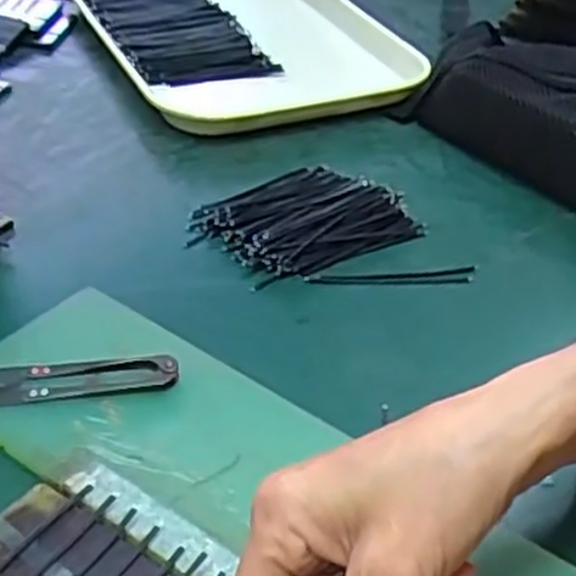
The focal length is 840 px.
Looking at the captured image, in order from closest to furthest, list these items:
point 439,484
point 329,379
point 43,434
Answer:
1. point 439,484
2. point 43,434
3. point 329,379

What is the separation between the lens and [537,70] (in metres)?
0.581

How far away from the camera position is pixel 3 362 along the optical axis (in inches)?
15.53

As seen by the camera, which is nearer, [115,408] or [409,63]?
[115,408]

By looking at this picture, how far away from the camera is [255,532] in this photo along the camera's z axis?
27.3cm

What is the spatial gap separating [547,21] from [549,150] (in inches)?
8.29

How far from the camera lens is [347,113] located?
61.7 centimetres

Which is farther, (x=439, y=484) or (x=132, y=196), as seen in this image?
(x=132, y=196)

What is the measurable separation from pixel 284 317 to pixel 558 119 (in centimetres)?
23.2

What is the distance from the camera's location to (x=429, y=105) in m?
0.618

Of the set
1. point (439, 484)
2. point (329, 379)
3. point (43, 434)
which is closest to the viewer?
point (439, 484)

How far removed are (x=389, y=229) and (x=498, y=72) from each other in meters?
0.157

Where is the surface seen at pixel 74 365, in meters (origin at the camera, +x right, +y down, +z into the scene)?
(-0.099, 0.036, 0.393)

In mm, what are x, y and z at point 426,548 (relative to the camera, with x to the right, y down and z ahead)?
(42, 80, 253)

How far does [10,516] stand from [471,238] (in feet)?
1.047

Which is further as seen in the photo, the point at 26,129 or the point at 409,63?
the point at 409,63

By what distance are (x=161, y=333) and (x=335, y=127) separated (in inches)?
10.00

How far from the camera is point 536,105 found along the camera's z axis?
54.3 cm

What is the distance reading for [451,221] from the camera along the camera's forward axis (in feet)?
1.763

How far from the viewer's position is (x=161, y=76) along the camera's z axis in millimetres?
624

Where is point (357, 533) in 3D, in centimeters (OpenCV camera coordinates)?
(2.2, 7.9, 26.8)

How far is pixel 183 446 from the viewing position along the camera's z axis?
14.45 inches

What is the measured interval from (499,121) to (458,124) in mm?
38
